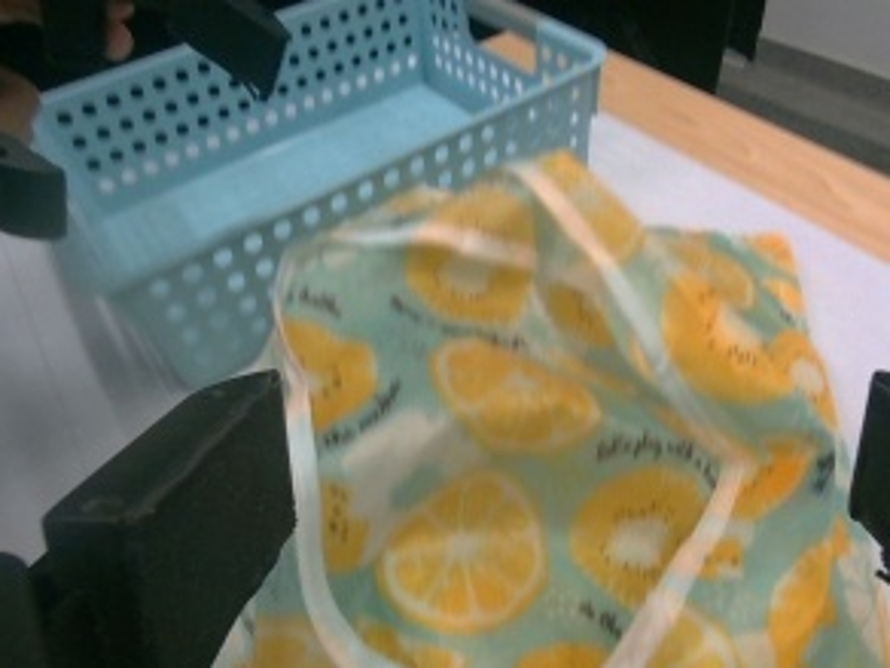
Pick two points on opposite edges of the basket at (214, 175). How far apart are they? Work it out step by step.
Physical span ~ 28.1 cm
Edge pixels: (60, 260), (599, 74)
Span in the image = sqrt((599 - 60)**2 + (260 - 74)**2) = 570 px
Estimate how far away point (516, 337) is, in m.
0.223
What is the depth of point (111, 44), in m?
0.218
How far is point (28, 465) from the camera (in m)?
0.320
